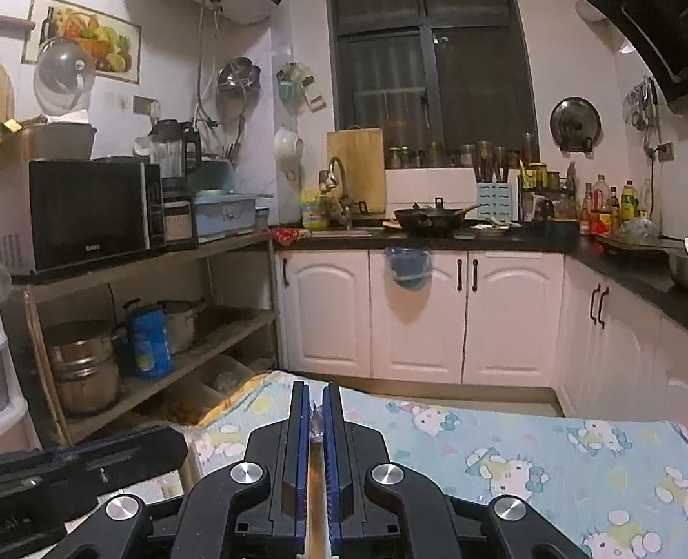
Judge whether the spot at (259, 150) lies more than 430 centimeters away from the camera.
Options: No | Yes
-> No
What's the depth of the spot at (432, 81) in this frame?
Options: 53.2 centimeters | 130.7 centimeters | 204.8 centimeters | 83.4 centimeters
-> 204.8 centimeters
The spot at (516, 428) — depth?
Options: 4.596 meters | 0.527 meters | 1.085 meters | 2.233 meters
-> 0.527 meters
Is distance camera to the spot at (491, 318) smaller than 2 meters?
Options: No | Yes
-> Yes
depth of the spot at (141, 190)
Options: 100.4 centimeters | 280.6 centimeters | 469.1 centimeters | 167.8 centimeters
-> 100.4 centimeters
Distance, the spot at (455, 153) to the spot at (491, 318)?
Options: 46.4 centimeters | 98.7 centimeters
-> 98.7 centimeters
